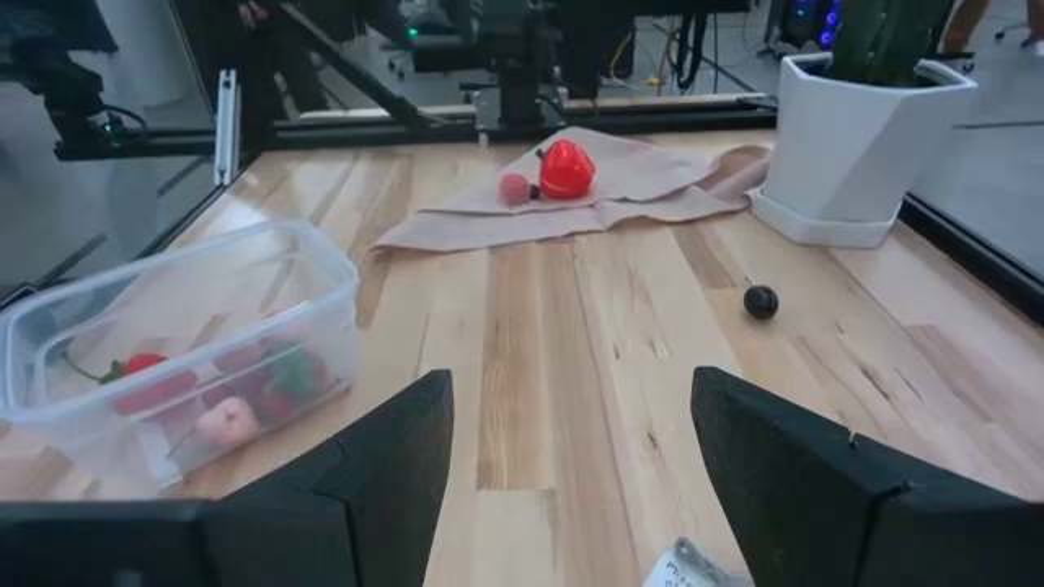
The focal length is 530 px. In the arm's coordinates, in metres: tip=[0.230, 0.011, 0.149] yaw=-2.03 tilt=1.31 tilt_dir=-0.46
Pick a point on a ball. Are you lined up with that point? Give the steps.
Ball: pixel (759, 299)
Going straight down, the gripper lands: below the picture
Offset right in the picture ≈ 0.167 m
Offset up in the picture ≈ 0.243 m
Picture right, in the arm's axes = (cos(yaw), sin(yaw)) = (cos(-2.03), sin(-2.03)) = (-0.443, -0.896)
Picture up, in the arm's axes = (-sin(yaw), cos(yaw)) = (0.896, -0.443)
Move = offset right × picture right + offset up × picture up = 0.167 × (-0.443, -0.896) + 0.243 × (0.896, -0.443) = (0.144, -0.257) m
New position = tip + move = (0.230, 0.011) + (0.144, -0.257) = (0.374, -0.246) m
Length of the move = √(0.144² + (-0.257)²) = 0.295 m
Lined up (within 0.02 m)? 0.295 ≥ 0.02, so no
